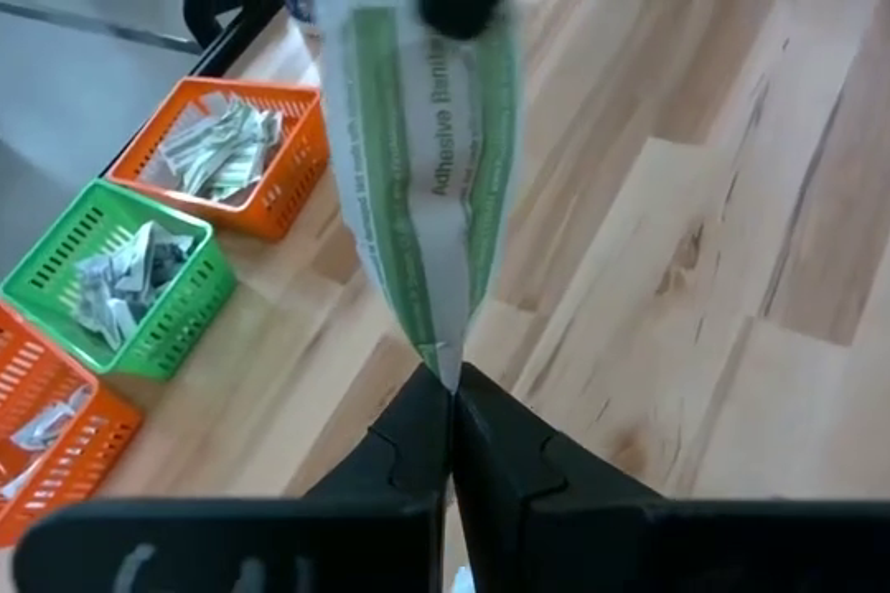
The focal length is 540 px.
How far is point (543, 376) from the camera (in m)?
0.289
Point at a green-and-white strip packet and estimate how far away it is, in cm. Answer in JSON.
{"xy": [424, 182], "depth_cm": 8.9}
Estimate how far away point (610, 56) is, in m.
0.386
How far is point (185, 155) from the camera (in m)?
0.428
